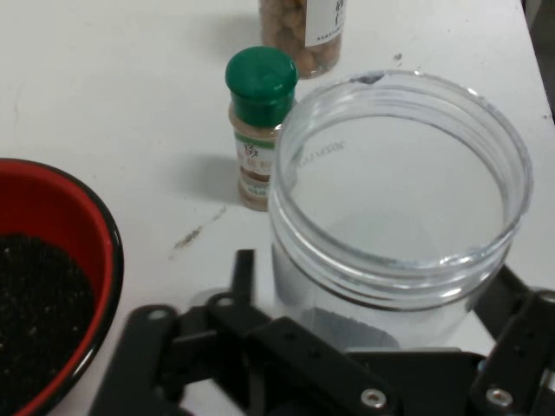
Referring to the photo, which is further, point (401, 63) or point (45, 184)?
point (401, 63)

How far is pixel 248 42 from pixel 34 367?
0.289 meters

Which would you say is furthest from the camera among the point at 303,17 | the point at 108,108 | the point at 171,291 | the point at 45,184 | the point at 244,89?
the point at 108,108

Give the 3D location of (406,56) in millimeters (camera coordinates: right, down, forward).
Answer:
(100, -118, 413)

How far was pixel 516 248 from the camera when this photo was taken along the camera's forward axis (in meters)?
0.316

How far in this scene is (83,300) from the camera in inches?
11.12

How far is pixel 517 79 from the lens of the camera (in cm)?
39.7

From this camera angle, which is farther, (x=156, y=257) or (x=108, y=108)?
(x=108, y=108)

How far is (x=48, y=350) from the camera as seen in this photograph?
26.0cm

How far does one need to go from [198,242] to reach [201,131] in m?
0.092

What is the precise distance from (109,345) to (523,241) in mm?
247

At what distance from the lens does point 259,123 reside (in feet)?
0.881

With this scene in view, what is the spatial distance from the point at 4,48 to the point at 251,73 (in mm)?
277

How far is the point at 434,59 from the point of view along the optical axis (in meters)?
0.411

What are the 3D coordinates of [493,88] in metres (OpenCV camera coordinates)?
(0.159, -0.088, 0.391)

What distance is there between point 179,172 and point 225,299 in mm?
222

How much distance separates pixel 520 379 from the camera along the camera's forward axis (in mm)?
101

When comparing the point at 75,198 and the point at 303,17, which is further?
the point at 303,17

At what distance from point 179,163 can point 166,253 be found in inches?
2.76

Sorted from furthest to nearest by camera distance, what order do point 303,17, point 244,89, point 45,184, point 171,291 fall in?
point 303,17
point 171,291
point 45,184
point 244,89

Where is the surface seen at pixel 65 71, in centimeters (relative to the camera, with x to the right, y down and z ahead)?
(-16.6, -10.6, 41.2)

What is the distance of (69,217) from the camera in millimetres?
282

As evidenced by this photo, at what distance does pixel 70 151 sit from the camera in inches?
14.42
